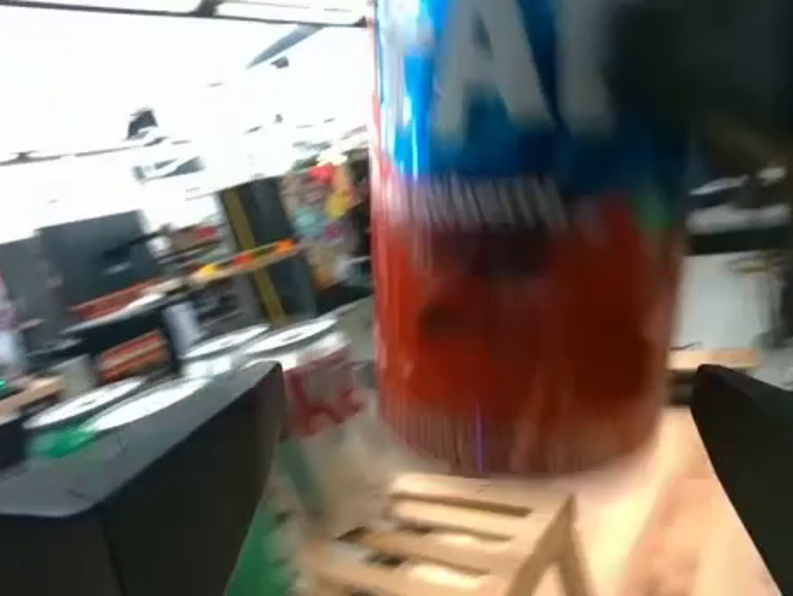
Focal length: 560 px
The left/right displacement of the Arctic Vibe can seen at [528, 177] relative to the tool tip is 0.4 cm right.
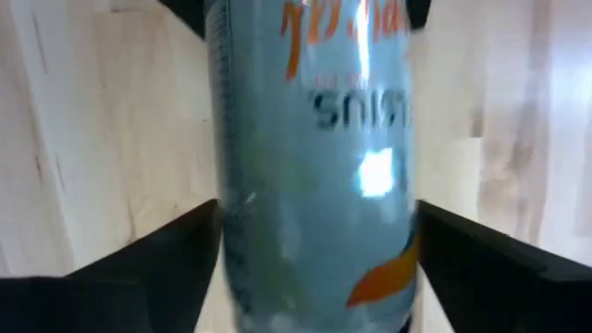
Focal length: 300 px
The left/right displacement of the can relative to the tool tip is 0.7 cm left.
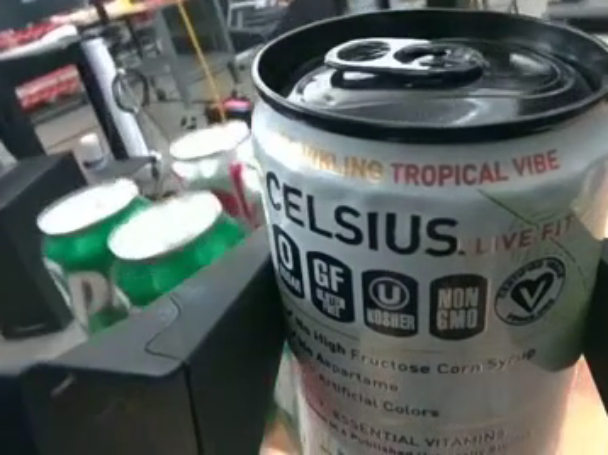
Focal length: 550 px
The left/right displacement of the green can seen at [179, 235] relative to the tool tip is 10.1 cm left.
